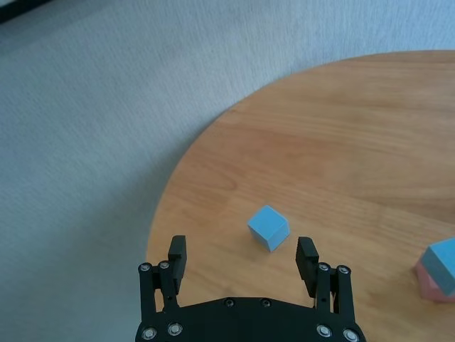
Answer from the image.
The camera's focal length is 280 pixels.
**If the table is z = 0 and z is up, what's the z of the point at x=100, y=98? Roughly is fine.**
It's 121 millimetres up.

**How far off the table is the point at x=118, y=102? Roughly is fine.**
It's 105 millimetres up.

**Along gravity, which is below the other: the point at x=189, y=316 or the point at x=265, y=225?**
The point at x=265, y=225 is lower.

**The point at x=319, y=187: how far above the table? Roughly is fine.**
It's 0 millimetres up.

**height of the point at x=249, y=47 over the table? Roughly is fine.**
Its height is 78 millimetres.

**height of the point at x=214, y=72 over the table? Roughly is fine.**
It's 72 millimetres up.

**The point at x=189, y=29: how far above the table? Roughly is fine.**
It's 145 millimetres up.

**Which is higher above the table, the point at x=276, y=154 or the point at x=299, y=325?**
It's the point at x=299, y=325.

